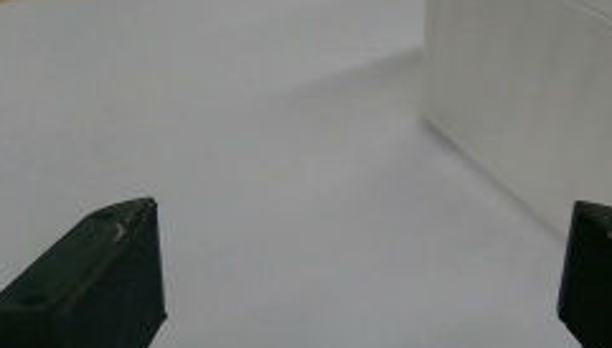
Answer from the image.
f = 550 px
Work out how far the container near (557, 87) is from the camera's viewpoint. ~7.5 in.
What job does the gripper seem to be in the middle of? Unclear; the gripper is open and empty.
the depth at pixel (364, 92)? ~11.7 in.
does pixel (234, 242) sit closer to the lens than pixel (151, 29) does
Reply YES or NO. YES.
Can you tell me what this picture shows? Two dark gripper fingers reach in from the lower corners over a plain pale surface, with part of a whitish, box-like object at the upper right.
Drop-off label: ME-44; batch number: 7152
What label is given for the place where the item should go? The drop-off label is ME-44.
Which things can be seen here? Two dark gripper fingers, a pale surface and part of a whitish box-like object.
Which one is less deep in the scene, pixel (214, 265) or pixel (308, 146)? Pixel (214, 265).
